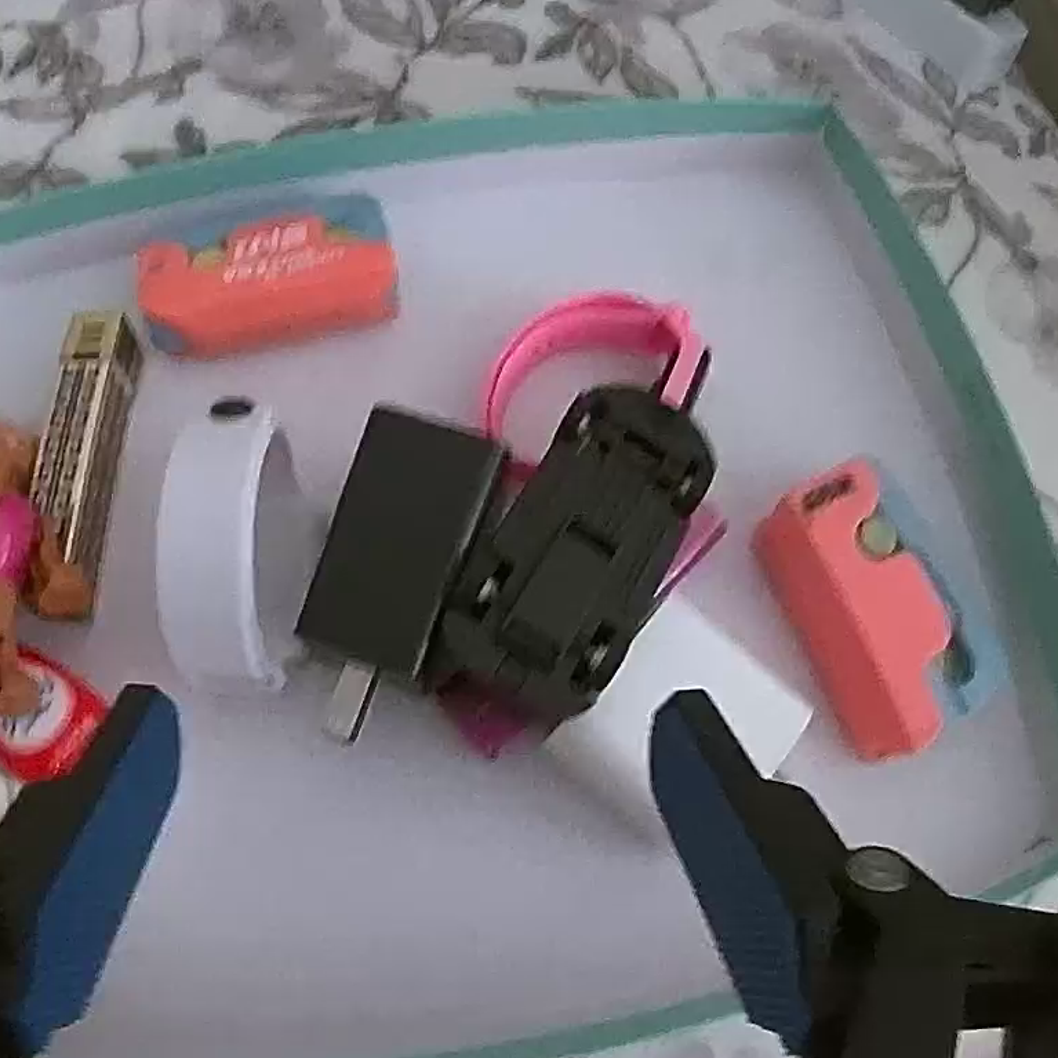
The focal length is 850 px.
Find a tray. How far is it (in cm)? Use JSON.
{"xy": [963, 357], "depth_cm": 19.3}
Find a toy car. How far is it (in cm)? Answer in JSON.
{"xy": [577, 549], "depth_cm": 16.1}
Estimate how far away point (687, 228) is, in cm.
23.9
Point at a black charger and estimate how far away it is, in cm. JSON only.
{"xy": [397, 537], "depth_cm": 16.2}
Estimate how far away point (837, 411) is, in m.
0.213
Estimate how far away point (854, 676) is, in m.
0.171
